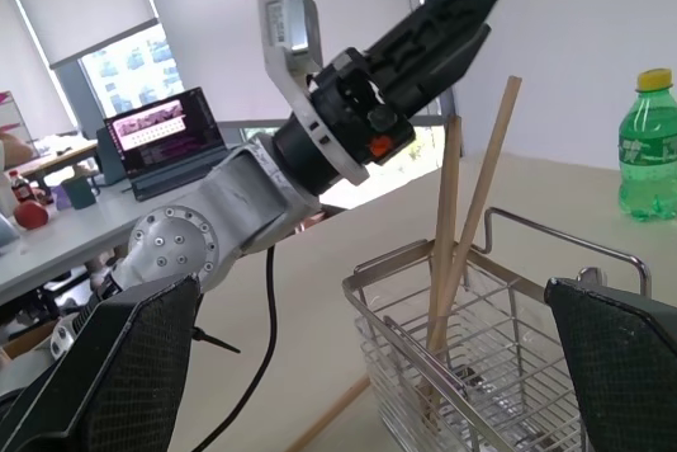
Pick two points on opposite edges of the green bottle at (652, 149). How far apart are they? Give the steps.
True size ≈ 16.2 cm
Opposite edges: (647, 220), (658, 68)
Size in pixels = √((658 − 647)² + (220 − 68)²) = 152 px
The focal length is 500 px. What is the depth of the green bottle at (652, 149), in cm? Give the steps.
Depth = focal length × true size ÷ size in pixels = 500 × 16.2 ÷ 152 = 53.3 cm
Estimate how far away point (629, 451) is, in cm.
7.6
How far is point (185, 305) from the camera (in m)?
0.093
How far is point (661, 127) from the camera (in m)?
0.524
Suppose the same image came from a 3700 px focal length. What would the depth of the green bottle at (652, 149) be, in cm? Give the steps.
Depth = focal length × true size ÷ size in pixels = 3700 × 16.2 ÷ 152 = 394.3 cm
